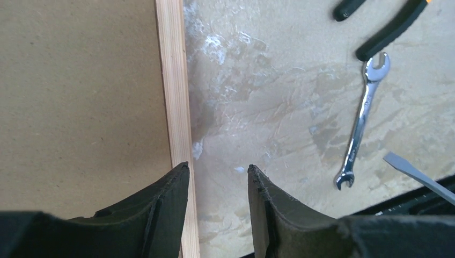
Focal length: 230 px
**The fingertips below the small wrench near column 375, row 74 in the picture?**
yes

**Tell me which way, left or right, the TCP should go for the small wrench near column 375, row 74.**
right

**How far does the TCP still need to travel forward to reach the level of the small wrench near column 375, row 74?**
8.7 centimeters

